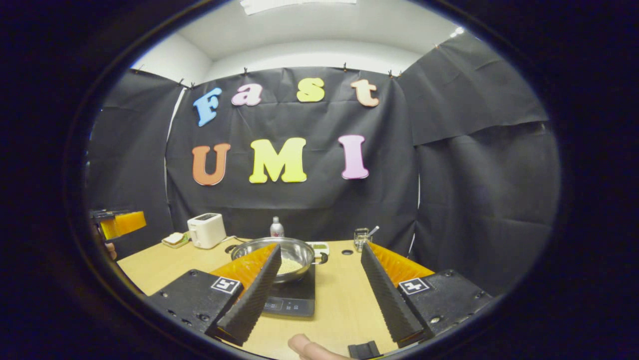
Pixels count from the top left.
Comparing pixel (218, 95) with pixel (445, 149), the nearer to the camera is pixel (445, 149).
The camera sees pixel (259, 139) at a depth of 0.944 m.
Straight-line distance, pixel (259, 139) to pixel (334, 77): 0.772 m.
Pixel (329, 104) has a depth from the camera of 0.961 m.
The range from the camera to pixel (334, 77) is 0.964 m.
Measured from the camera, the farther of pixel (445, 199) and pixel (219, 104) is pixel (219, 104).
